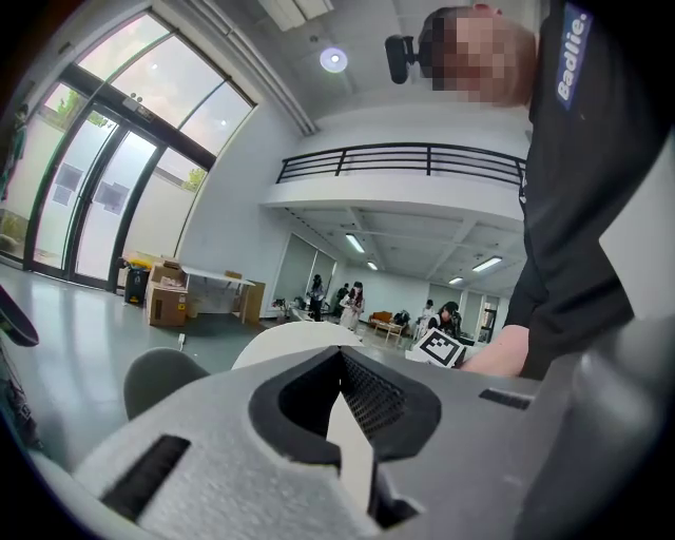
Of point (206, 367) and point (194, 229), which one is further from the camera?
point (194, 229)

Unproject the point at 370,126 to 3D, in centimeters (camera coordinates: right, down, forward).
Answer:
(69.4, -303.5, 264.1)

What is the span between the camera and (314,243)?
4977mm

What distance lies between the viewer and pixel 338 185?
229.3 cm

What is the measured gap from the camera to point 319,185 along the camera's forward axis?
8.020ft

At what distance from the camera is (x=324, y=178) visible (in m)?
2.431

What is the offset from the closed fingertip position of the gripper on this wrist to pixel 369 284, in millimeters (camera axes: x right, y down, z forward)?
(1187, 477, 5759)

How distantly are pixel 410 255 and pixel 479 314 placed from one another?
375.3 cm

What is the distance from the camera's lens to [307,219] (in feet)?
13.256

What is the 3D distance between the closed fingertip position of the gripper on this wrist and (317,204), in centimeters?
268.7

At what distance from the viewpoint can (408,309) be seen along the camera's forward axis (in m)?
5.178

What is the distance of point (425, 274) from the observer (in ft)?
16.796

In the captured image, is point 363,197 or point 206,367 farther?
point 363,197

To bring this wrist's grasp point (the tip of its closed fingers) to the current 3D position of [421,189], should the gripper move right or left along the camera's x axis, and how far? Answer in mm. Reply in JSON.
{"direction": "right", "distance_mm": 1069}

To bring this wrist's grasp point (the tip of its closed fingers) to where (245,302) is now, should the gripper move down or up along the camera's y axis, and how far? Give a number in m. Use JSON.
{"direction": "down", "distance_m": 0.509}

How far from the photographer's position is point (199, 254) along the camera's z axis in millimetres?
2165

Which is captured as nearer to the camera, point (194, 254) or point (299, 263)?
point (194, 254)

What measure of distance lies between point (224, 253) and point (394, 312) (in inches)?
207.52

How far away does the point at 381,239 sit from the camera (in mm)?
3928

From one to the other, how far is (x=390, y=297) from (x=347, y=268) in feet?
6.589

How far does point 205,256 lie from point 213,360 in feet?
5.987

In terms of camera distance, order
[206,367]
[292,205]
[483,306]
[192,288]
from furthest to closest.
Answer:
[483,306] → [292,205] → [192,288] → [206,367]

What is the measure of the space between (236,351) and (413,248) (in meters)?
4.140

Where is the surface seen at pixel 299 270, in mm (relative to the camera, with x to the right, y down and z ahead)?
(-1171, 14, 4749)

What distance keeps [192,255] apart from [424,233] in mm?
4272

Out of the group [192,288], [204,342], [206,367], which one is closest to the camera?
[206,367]

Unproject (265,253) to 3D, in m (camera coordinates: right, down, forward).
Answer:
(-1.643, -0.374, 3.428)
